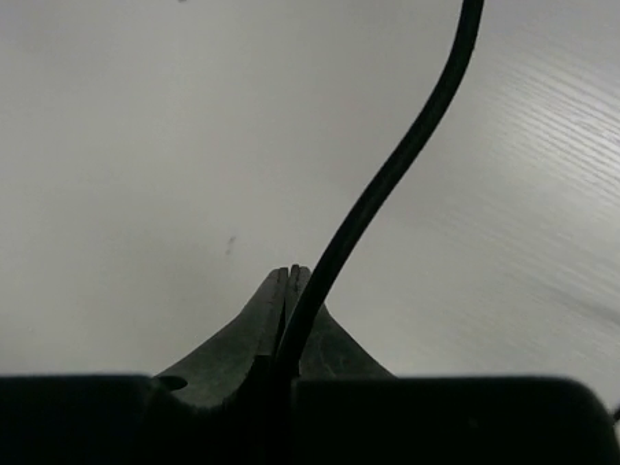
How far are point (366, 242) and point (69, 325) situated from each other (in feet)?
0.611

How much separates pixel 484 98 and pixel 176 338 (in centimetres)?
20.9

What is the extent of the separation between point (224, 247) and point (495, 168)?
0.148m

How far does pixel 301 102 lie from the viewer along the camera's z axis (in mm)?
286

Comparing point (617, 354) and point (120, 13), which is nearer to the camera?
point (617, 354)

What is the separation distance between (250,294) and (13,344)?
0.160 m

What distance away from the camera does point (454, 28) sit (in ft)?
0.869

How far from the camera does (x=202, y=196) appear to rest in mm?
302

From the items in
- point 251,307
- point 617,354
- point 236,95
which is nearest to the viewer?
point 251,307

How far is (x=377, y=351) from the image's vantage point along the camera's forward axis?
27.9 cm

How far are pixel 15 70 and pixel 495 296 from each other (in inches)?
12.21

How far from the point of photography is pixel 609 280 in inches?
9.88

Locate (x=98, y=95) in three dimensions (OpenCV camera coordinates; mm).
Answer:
(-125, -81, 316)

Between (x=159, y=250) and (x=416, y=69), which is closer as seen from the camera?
(x=416, y=69)

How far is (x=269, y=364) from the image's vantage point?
84mm

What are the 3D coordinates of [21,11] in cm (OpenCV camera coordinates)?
(-17.9, -13.7, 32.8)

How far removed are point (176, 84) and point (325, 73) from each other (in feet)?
0.284

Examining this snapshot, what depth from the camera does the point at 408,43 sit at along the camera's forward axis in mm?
271

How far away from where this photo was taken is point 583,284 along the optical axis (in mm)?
254

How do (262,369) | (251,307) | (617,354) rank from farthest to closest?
(617,354), (251,307), (262,369)

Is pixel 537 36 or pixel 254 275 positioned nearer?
pixel 537 36

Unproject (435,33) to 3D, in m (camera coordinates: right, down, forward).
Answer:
(0.063, -0.100, 0.267)

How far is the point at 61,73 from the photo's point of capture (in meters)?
0.322
